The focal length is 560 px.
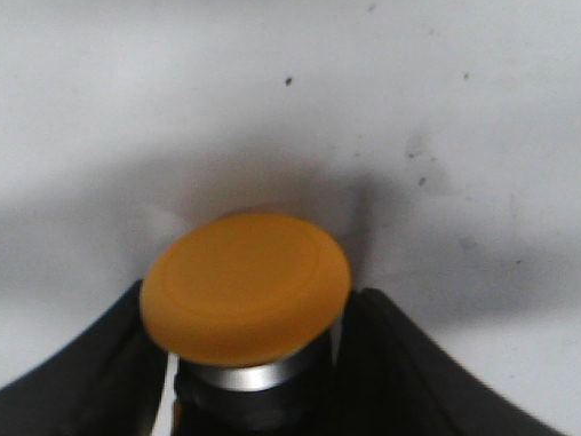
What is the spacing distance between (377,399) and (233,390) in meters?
0.03

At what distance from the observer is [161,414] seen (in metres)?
0.14

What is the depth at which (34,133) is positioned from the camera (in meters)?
0.10

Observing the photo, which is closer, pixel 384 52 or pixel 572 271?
pixel 384 52

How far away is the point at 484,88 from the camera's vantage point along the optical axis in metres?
0.10

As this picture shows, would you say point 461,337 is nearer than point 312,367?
No

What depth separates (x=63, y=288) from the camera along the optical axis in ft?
0.38

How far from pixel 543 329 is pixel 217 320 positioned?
80mm

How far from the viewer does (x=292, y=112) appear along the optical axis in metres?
0.10

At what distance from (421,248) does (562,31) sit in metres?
0.05

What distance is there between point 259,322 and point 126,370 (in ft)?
0.07

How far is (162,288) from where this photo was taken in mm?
99

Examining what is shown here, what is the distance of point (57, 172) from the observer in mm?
103

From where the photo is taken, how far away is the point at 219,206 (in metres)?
0.11

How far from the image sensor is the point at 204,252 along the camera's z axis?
0.10m

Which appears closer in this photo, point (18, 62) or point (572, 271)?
point (18, 62)

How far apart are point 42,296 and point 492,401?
0.09m

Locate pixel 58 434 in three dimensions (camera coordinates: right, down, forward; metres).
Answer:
(-0.028, 0.026, 0.067)

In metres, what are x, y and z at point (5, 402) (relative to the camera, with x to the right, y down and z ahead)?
(-0.037, 0.024, 0.072)

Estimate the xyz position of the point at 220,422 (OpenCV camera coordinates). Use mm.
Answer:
(-13, 38, 106)

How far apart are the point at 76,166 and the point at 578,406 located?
0.13 m
